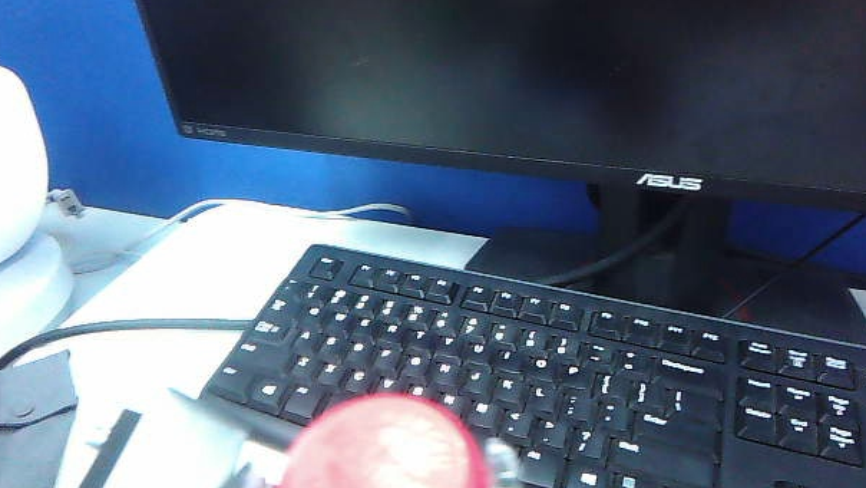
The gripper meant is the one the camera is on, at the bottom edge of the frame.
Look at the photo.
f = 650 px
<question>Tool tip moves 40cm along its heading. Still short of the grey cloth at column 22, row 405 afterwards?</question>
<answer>no</answer>
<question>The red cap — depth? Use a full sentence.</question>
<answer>The photo places the red cap at a depth of 8.7cm.</answer>
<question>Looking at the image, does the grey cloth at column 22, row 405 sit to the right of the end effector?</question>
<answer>no</answer>
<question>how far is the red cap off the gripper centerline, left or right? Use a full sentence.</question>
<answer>The side-to-side move that centers the gripper on the red cap is 0.3cm right.</answer>
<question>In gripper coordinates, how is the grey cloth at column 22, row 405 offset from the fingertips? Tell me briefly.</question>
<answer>It's 23.6cm left, 21.3cm down and 20.0cm forward.</answer>
